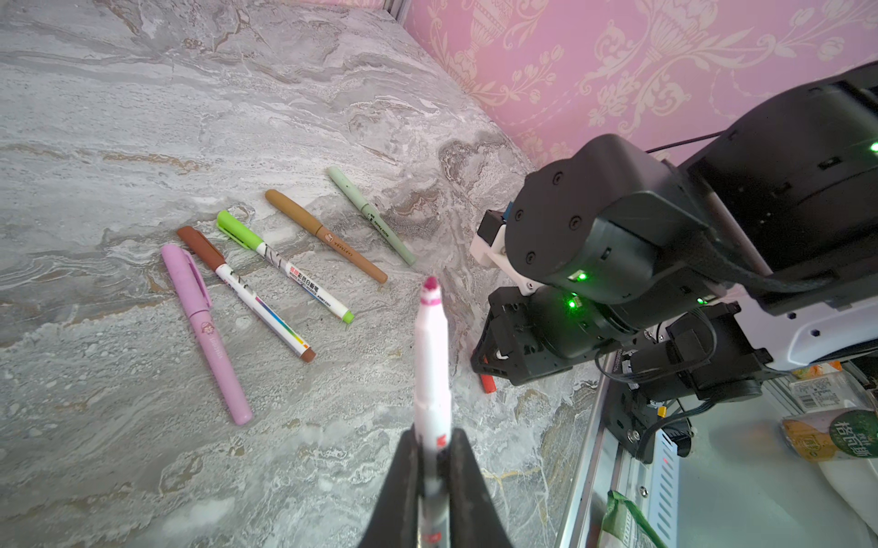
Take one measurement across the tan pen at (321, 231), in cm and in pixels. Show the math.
True size ≈ 13.8 cm
Endpoints: (267, 191), (386, 280)
Apparent size = √((386 - 267)² + (280 - 191)²) = 149 px
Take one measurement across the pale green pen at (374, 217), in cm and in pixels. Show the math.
True size ≈ 13.9 cm
Endpoints: (329, 167), (415, 262)
Apparent size = √((415 - 329)² + (262 - 167)²) = 128 px
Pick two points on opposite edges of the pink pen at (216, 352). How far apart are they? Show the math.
True size ≈ 13.7 cm
Endpoints: (173, 244), (245, 423)
Apparent size = √((245 - 173)² + (423 - 244)²) = 193 px
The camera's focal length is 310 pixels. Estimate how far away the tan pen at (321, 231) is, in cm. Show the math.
Depth = focal length × true size / apparent size = 310 × 13.8 / 149 = 28.7 cm
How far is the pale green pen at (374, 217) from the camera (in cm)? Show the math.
Depth = focal length × true size / apparent size = 310 × 13.9 / 128 = 33.7 cm
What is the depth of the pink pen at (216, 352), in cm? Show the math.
Depth = focal length × true size / apparent size = 310 × 13.7 / 193 = 22.0 cm
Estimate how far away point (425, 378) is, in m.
0.078
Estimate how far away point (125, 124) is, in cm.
27.4
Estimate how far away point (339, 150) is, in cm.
38.2
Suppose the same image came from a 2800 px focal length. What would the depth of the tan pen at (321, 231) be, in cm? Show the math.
Depth = focal length × true size / apparent size = 2800 × 13.8 / 149 = 259.3 cm
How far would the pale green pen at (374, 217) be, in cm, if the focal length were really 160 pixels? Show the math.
Depth = focal length × true size / apparent size = 160 × 13.9 / 128 = 17.4 cm
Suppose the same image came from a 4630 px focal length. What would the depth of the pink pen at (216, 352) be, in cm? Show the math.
Depth = focal length × true size / apparent size = 4630 × 13.7 / 193 = 328.7 cm
